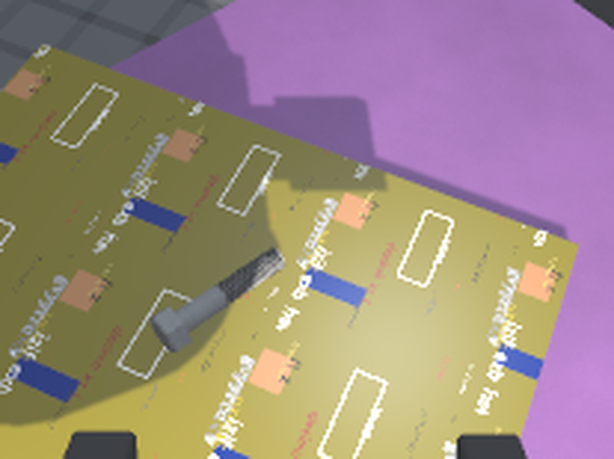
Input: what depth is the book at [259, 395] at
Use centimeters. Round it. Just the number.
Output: 25
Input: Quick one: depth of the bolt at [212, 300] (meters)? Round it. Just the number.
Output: 0.25
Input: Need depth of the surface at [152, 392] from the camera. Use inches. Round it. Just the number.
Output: 10
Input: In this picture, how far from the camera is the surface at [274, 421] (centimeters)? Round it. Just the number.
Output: 24
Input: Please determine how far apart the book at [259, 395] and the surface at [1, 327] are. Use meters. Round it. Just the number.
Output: 0.08
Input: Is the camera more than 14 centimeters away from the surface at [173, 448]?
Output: Yes
